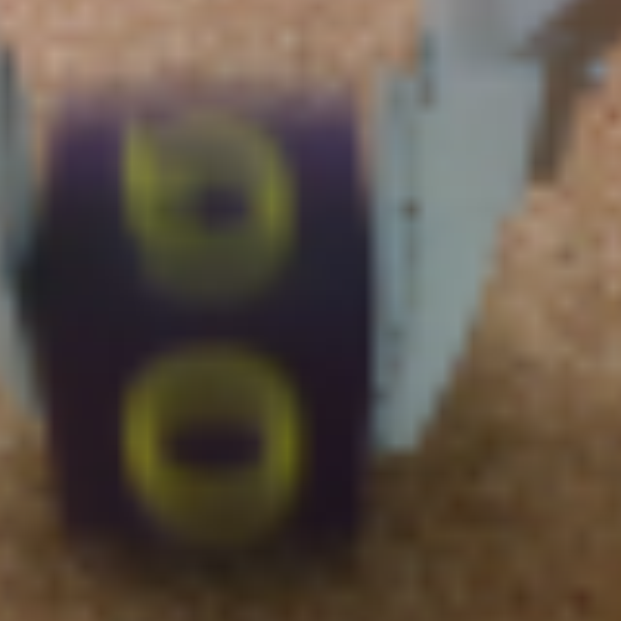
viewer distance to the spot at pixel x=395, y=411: 17.4 cm
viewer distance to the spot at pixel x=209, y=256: 16.0 cm
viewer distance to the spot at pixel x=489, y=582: 18.6 cm
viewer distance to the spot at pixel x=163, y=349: 16.5 cm
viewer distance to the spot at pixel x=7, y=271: 16.4 cm
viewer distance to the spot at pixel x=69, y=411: 17.0 cm
